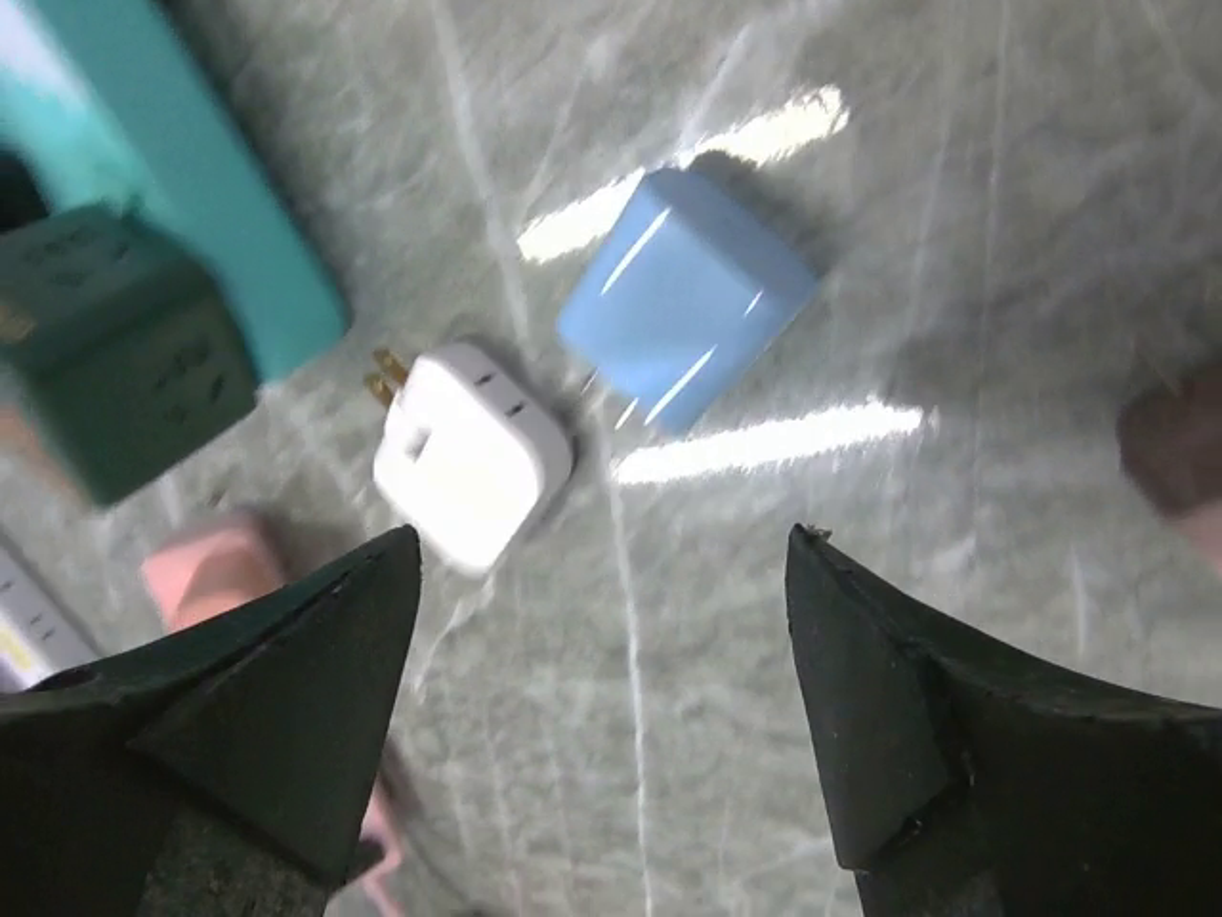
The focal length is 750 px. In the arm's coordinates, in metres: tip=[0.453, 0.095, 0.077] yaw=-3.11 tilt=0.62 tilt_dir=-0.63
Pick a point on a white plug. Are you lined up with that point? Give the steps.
White plug: at (472, 459)
Going straight down, the gripper lands at: (723, 423)
Error right in the image ≈ -0.070 m
Error up in the image ≈ -0.020 m
Image right, in the arm's axes = (cos(yaw), sin(yaw)) = (cos(-3.11), sin(-3.11)) = (-1.000, -0.032)
Image up, in the arm's axes = (-sin(yaw), cos(yaw)) = (0.032, -1.000)
Move = error right · image right + error up · image up = -0.070 · (-1.000, -0.032) + (-0.020) · (0.032, -1.000) = (0.069, 0.022) m
Goal = tip + move = (0.453, 0.095) + (0.069, 0.022) = (0.522, 0.117) m
Length of the move = √(0.069² + 0.022²) = 0.072 m
Lined up (within 0.02 m)? 0.072 ≥ 0.02, so no
